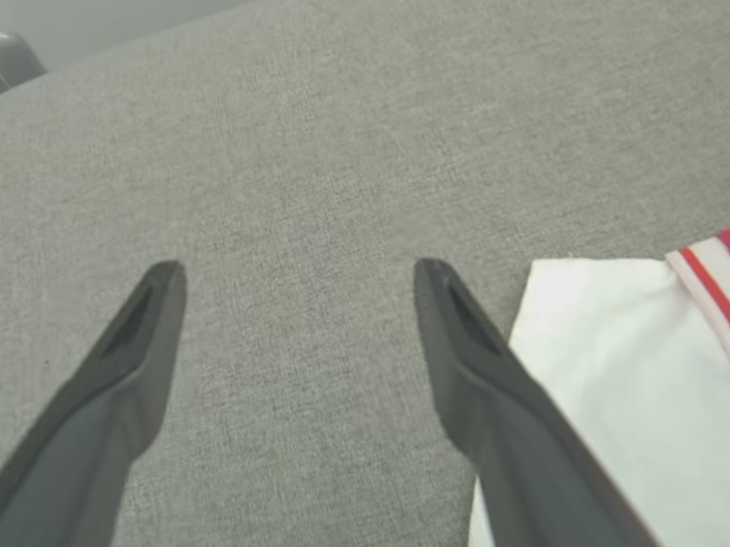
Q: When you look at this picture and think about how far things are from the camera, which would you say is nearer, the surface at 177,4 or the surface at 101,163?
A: the surface at 101,163
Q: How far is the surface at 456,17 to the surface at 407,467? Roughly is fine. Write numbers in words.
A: twenty-two centimetres
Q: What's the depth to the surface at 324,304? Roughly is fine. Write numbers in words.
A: twenty-four centimetres
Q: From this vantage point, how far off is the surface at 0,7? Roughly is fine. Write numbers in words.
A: fifty centimetres
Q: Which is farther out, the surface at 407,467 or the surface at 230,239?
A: the surface at 230,239
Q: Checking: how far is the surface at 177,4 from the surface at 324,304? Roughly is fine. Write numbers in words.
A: forty-five centimetres
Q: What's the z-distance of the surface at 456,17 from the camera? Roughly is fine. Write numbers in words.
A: thirty centimetres
